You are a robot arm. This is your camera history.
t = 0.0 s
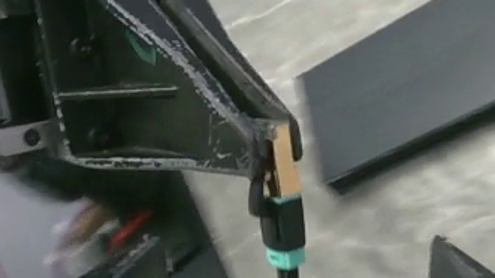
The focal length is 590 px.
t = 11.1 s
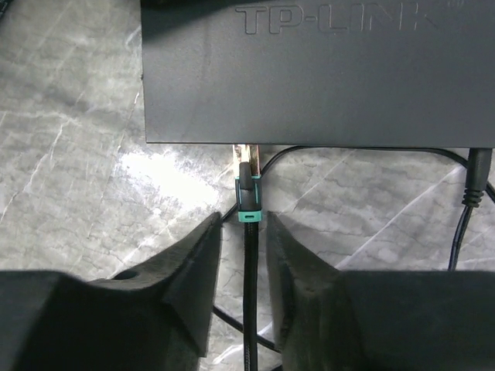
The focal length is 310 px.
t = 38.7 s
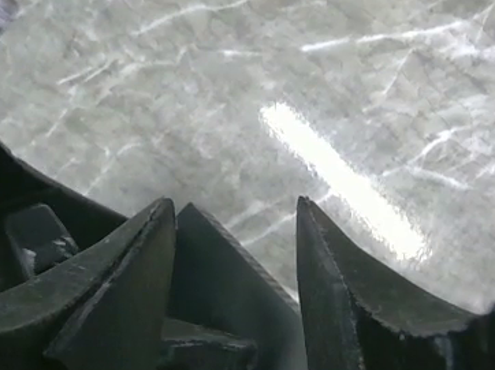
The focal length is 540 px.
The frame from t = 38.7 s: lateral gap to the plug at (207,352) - 9 mm to the left
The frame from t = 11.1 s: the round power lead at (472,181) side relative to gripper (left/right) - right
